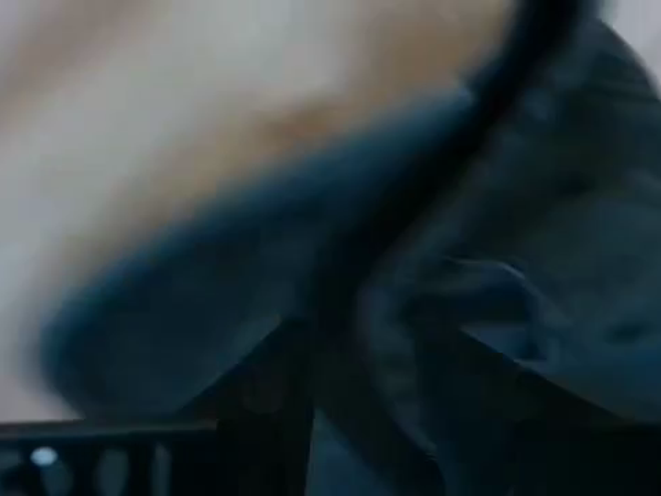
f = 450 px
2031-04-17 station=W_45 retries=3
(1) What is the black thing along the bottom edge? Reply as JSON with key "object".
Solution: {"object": "gripper"}
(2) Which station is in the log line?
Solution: The station in the log line is W_45.
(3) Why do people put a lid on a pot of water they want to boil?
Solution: A lid traps heat and steam, so the water boils sooner.
(4) Which one is closer up, the point at (344, 243) or the point at (76, 130)?
Solution: The point at (76, 130)
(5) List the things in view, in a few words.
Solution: dark blue item, black gripper, blurry pale background
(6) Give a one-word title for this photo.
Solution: Blur
